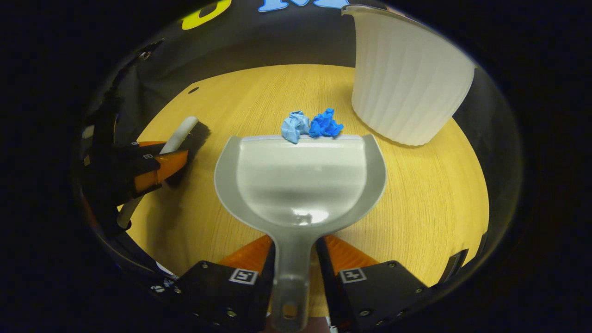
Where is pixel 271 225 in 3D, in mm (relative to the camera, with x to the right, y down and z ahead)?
(-26, 65, 143)

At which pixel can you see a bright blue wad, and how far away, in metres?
(325, 124), 0.169 metres

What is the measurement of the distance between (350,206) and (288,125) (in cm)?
13.0

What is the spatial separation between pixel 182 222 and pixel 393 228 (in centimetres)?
27.6

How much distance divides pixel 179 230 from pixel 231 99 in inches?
12.67

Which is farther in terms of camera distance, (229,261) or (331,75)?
(331,75)

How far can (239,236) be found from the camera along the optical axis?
0.145m

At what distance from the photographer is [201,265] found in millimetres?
61

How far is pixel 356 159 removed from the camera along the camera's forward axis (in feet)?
0.580

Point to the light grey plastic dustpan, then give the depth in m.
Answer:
(301, 180), 0.171 m

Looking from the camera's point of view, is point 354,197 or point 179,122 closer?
point 354,197

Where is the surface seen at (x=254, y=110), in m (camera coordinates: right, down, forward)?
(-0.081, -0.129, 0.253)

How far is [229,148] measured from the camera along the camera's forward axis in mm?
180

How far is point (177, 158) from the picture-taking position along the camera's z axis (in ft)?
0.517

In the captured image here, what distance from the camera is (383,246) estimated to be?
0.124 meters

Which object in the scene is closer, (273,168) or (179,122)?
(273,168)

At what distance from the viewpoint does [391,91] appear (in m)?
0.126

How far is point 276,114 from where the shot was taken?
0.240m

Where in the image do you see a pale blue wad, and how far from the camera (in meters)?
(294, 125), 0.170 meters

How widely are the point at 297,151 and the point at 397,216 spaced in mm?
156

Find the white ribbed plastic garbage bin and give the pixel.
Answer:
(407, 83)
